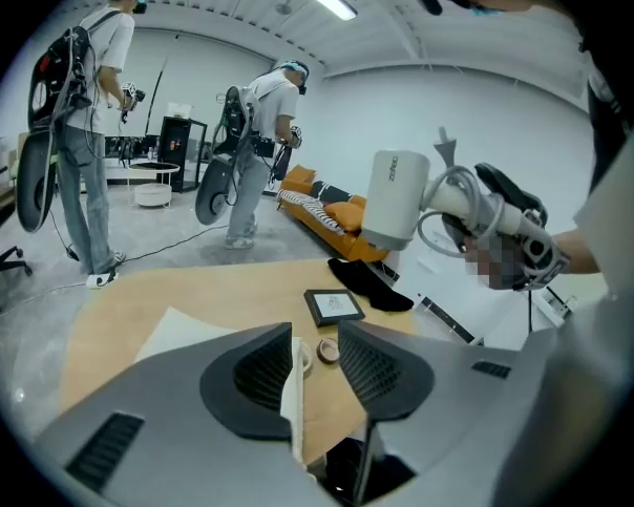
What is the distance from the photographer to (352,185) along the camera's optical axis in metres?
2.098

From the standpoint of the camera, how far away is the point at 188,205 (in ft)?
5.071

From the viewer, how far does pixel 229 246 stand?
1.182 meters

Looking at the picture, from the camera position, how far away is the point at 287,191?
217.1cm

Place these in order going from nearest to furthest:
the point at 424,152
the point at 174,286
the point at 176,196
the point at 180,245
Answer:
the point at 174,286
the point at 180,245
the point at 424,152
the point at 176,196

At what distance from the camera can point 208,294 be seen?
0.330m

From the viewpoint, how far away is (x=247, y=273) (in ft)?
1.435

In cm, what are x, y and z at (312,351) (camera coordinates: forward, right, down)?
(31.8, -1.0, 21.4)

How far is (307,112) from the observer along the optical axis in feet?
7.867

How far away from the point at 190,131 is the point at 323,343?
8.989ft

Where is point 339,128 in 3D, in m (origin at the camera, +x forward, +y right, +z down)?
(2.116, 0.371, -1.997)

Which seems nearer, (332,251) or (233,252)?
(233,252)

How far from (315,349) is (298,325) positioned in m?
0.067

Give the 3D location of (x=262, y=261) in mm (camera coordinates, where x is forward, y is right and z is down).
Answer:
(1228, -432, 69)

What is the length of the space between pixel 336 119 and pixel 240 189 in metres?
2.272

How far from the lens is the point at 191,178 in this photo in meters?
1.911

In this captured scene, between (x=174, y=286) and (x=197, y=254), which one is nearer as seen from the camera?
(x=174, y=286)

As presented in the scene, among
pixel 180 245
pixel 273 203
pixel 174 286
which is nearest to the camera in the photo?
pixel 174 286

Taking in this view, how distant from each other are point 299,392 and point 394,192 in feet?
1.055

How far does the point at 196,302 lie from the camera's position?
0.982ft

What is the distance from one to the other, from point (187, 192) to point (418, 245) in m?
3.062

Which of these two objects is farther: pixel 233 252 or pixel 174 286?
pixel 233 252

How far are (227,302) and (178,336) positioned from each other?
0.130 m
